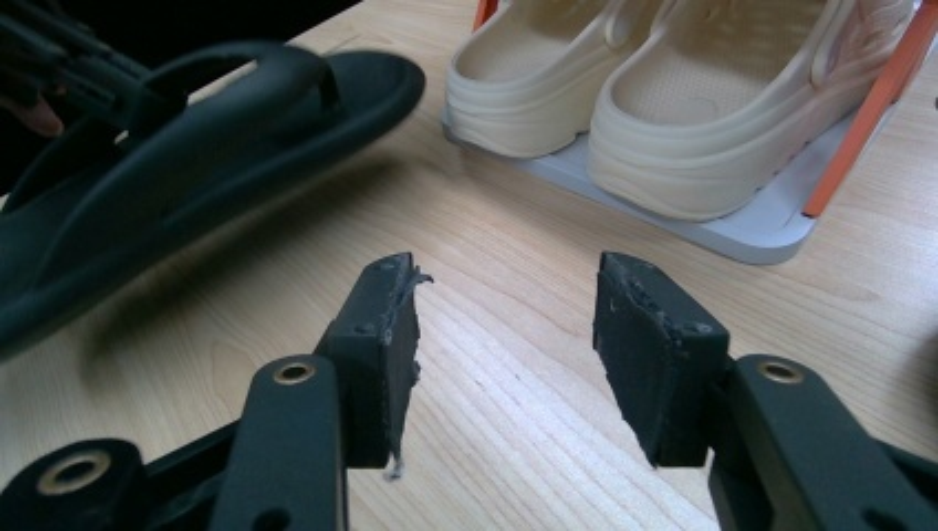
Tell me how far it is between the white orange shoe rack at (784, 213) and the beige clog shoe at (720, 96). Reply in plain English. Best guess: 7 cm.
